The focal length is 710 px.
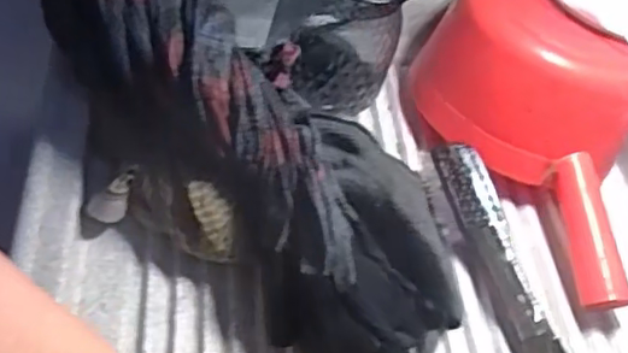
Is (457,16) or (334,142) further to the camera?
(457,16)

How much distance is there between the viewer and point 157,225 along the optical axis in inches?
18.34

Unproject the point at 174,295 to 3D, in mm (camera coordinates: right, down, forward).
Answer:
(-91, 77, 455)

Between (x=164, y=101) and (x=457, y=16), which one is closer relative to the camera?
(x=164, y=101)

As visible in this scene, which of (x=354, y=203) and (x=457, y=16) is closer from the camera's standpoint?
(x=354, y=203)

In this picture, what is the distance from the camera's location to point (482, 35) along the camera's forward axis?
1.756 ft

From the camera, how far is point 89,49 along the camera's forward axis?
0.460 metres

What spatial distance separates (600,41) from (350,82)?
18.5cm

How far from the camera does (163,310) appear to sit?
0.446 meters

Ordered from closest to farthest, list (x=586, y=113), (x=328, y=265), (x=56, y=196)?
(x=328, y=265), (x=56, y=196), (x=586, y=113)

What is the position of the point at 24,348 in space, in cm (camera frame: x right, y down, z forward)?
(-10.6, 6.3, 25.4)

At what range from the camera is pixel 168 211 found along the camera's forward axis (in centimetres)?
44.6

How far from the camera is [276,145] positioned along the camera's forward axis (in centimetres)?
42.4

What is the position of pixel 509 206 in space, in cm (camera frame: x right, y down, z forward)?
(15.5, 2.4, 57.9)

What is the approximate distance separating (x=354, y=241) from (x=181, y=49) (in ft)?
0.510

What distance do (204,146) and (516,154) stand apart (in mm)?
253

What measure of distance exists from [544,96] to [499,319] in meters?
0.162

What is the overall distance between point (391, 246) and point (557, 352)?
13.4 centimetres

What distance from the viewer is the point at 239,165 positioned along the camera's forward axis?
430mm

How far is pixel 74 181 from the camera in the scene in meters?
0.461

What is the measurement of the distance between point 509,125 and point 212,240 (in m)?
0.247

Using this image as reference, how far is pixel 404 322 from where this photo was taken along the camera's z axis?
1.455 feet

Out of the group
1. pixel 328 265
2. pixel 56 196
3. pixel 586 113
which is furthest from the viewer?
pixel 586 113
